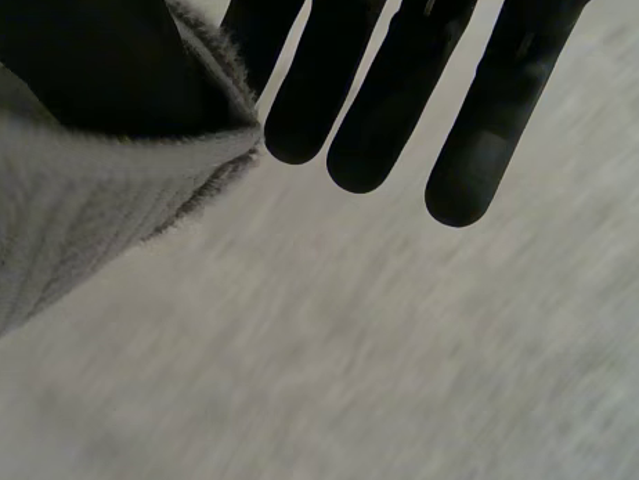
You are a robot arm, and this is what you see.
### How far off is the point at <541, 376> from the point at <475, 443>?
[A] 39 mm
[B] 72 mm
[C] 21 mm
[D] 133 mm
[B]

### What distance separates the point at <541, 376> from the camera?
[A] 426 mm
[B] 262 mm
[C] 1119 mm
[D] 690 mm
[A]

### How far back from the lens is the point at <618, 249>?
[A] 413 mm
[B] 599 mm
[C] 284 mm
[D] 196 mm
[A]

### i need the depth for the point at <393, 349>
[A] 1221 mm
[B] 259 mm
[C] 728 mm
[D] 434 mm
[D]

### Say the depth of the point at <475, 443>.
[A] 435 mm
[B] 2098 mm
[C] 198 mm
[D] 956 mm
[A]

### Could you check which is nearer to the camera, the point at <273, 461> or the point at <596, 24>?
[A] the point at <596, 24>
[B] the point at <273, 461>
[A]

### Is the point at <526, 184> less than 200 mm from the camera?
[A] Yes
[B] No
[B]

